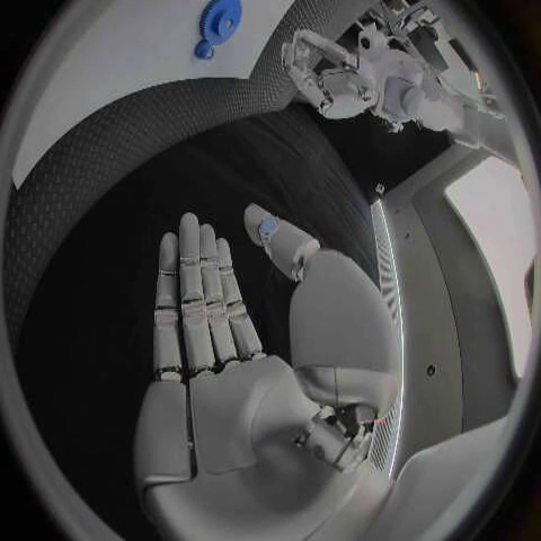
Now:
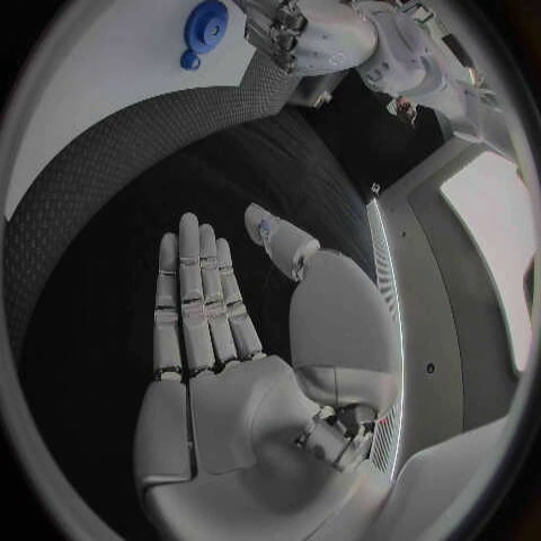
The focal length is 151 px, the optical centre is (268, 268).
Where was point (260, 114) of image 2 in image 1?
[266, 109]
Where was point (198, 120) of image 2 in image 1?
[205, 111]
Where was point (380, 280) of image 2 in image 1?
[382, 280]
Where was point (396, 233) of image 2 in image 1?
[399, 234]
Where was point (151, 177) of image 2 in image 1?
[156, 166]
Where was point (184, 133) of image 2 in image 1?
[190, 124]
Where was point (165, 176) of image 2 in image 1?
[170, 166]
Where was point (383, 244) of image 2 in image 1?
[387, 244]
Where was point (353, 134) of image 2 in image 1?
[358, 133]
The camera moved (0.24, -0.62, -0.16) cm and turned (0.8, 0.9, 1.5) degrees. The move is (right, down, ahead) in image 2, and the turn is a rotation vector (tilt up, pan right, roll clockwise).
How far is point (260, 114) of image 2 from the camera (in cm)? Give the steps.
Match in image 1: (266, 109)
Lens distortion: small
Corrected for the turn = (266, 109) rotated by (-0.8, -0.9, -1.5) degrees = (260, 113)
Disparity in y = 113 - 114 = -1 px, too small to triangulate
Depth by eye ~ 42.2 cm
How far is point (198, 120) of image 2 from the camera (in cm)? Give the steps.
Match in image 1: (205, 111)
Lens distortion: too large to triangulate
Depth by eye ~ 20.8 cm
